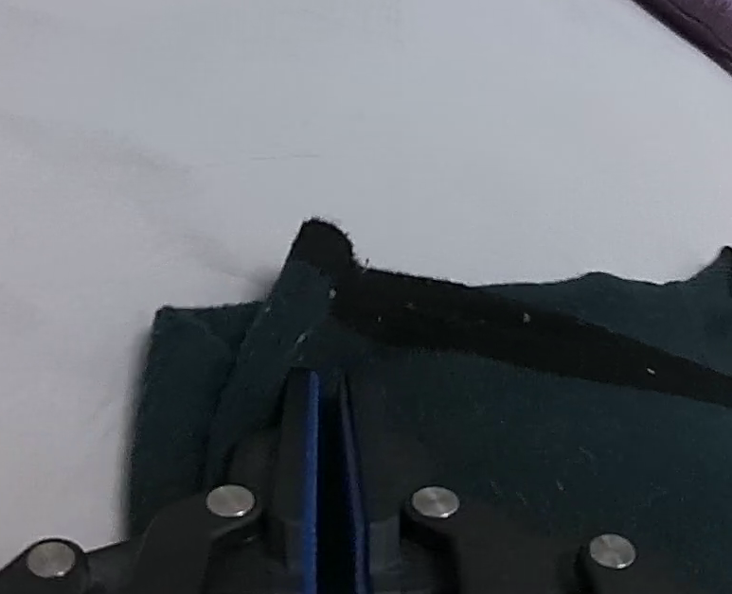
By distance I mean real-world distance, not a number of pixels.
How much distance lies between the spot at 64,275 and the spot at 18,297, point to point?
Answer:
1.2 cm
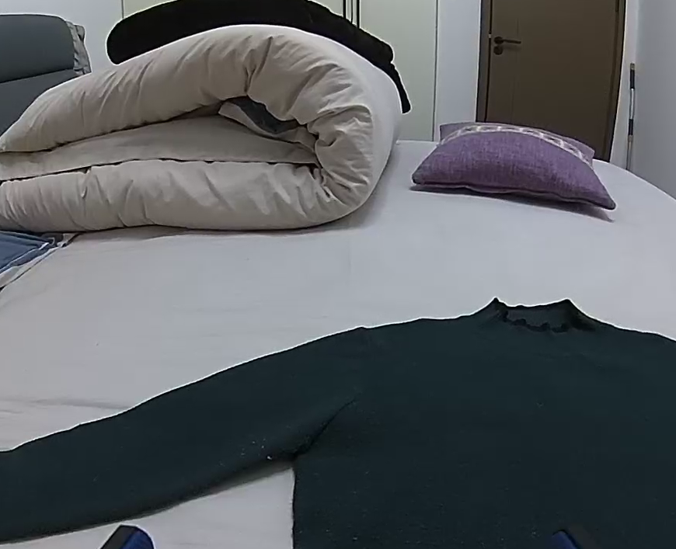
How much distance lies between the spot at 479,73 and the spot at 149,369, point to point?
Answer:
264.7 cm
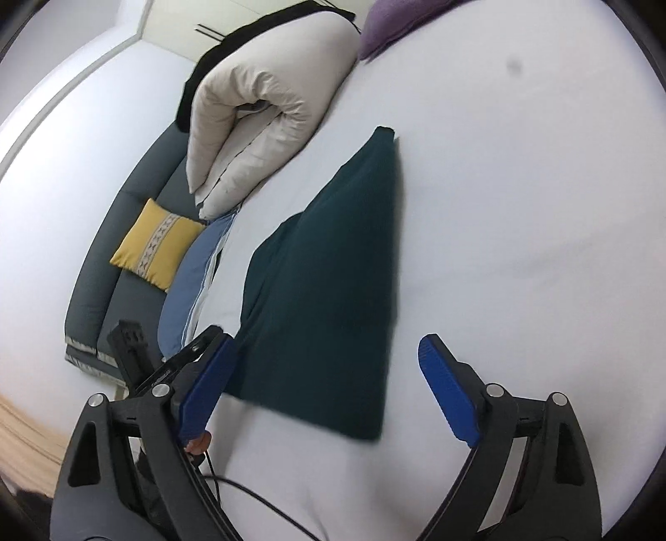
How much distance lies between the spot at 145,126 and the spot at 325,70, point to point?
Answer:
184.0 cm
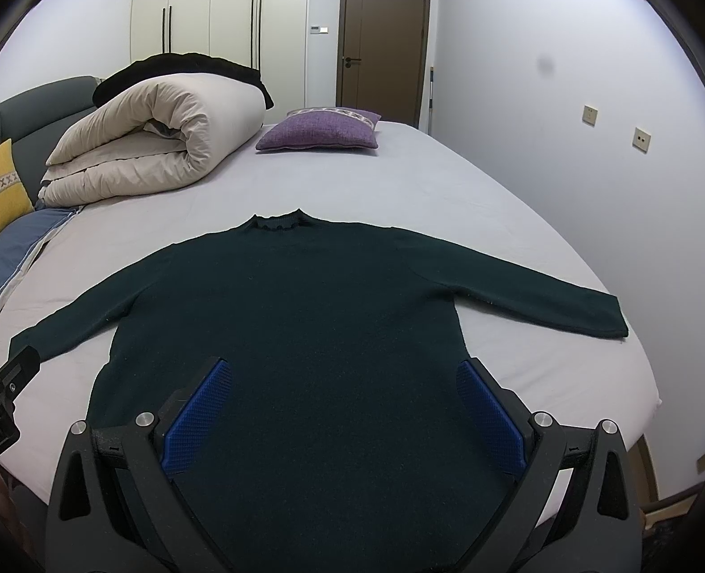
How much distance lies between the spot at 319,176 and the spot at 238,300, point to point?
Answer:
46.2 cm
